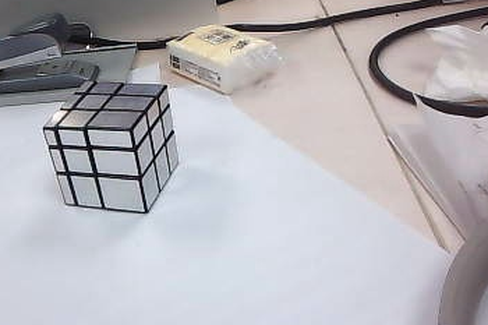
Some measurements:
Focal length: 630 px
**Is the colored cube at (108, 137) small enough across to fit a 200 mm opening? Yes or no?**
Yes.

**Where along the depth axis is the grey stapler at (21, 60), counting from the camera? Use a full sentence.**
In this image, the depth of the grey stapler at (21, 60) is roughly 533 mm.

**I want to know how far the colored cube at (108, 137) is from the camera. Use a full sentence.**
The depth of the colored cube at (108, 137) is 356 mm.

